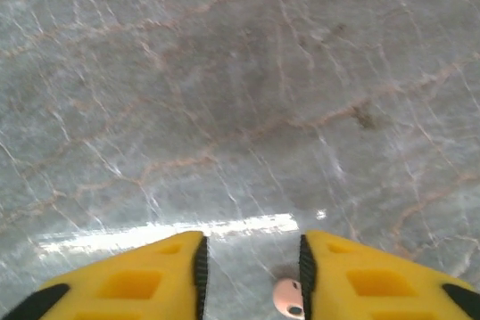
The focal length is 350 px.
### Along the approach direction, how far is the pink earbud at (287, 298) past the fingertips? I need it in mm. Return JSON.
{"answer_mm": 27}

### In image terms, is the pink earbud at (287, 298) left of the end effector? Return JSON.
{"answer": false}

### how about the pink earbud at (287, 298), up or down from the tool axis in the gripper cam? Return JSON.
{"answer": "down"}

